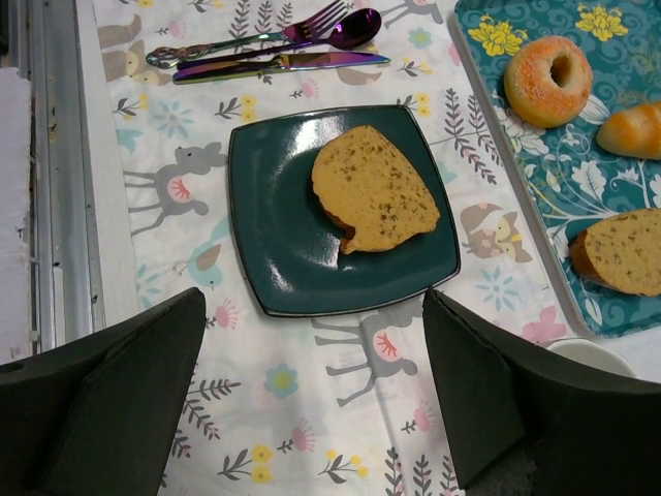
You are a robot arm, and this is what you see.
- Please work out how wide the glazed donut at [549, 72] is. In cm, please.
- 8.8 cm or so.
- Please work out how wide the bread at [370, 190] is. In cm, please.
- 8.6 cm or so.
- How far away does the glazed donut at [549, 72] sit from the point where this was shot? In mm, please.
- About 391 mm from the camera.
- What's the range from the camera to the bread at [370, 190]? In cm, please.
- 33.8 cm.
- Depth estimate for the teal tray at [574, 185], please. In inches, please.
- The depth is 15.6 in.
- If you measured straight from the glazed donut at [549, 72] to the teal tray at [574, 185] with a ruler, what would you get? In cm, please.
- Looks like 11.3 cm.
